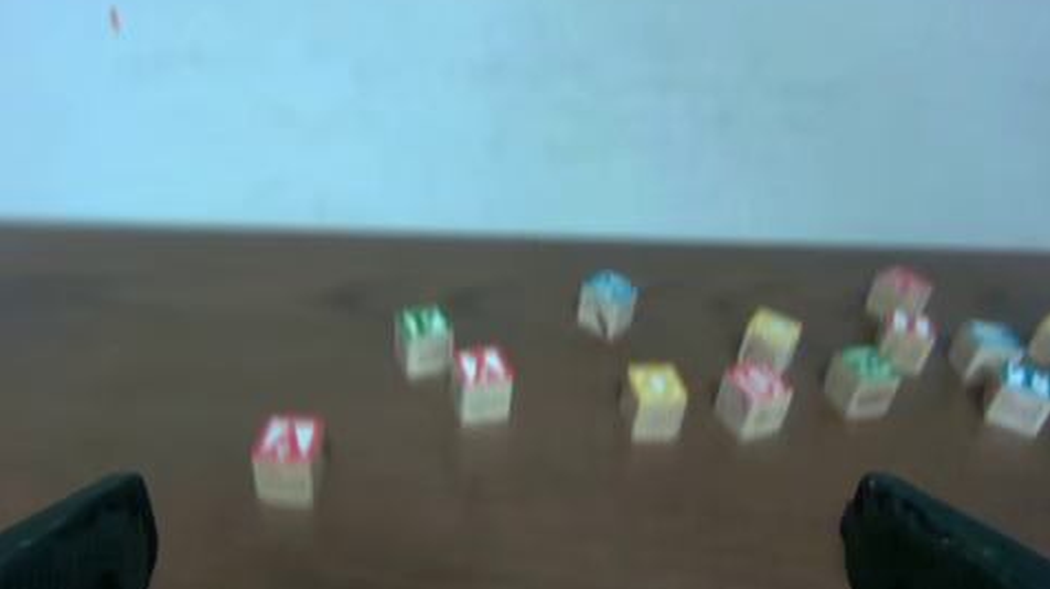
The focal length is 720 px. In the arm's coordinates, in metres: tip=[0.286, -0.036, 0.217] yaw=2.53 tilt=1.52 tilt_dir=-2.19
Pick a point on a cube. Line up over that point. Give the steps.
Cube: at (757, 393)
Where the gripper would land: below the image
Offset right in the image ≈ 0.174 m
Offset up in the image ≈ 0.265 m
Image right, in the arm's axes = (cos(yaw), sin(yaw)) = (cos(2.53), sin(2.53)) = (-0.819, 0.574)
Image up, in the arm's axes = (-sin(yaw), cos(yaw)) = (-0.574, -0.819)
Move = offset right × image right + offset up × image up = 0.174 × (-0.819, 0.574) + 0.265 × (-0.574, -0.819) = (-0.295, -0.117) m
New position = tip + move = (0.286, -0.036) + (-0.295, -0.117) = (-0.009, -0.153) m
Distance to move = √((-0.295)² + (-0.117)²) = 0.317 m
Already lined up (within 0.02 m)? 0.317 ≥ 0.02, so no
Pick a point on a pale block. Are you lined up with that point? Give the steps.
Pale block: at (770, 334)
Where the gripper would land: below the image
Offset right in the image ≈ 0.201 m
Offset up in the image ≈ 0.327 m
Image right, in the arm's axes = (cos(yaw), sin(yaw)) = (cos(2.53), sin(2.53)) = (-0.819, 0.574)
Image up, in the arm's axes = (-sin(yaw), cos(yaw)) = (-0.574, -0.819)
Move = offset right × image right + offset up × image up = 0.201 × (-0.819, 0.574) + 0.327 × (-0.574, -0.819) = (-0.352, -0.152) m
New position = tip + move = (0.286, -0.036) + (-0.352, -0.152) = (-0.066, -0.188) m
Distance to move = √((-0.352)² + (-0.152)²) = 0.383 m
Lined up (within 0.02 m)? 0.383 ≥ 0.02, so no
